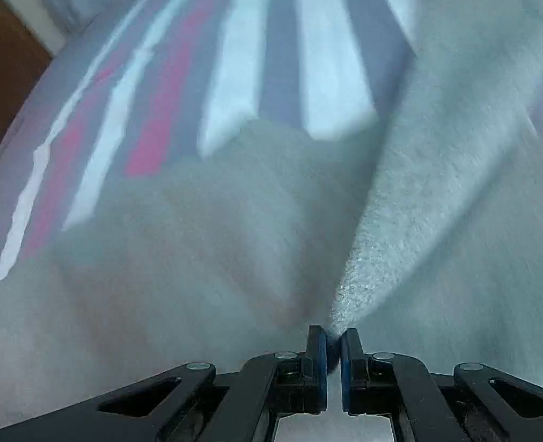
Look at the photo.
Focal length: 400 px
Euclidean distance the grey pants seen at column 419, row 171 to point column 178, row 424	17.8 centimeters.
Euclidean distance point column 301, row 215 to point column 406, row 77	14.7 centimeters.
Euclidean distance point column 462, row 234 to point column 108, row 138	46.1 centimeters.
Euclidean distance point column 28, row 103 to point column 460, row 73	116.5 centimeters.
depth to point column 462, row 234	19.0 centimeters.
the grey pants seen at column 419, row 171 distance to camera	20.3 centimeters.
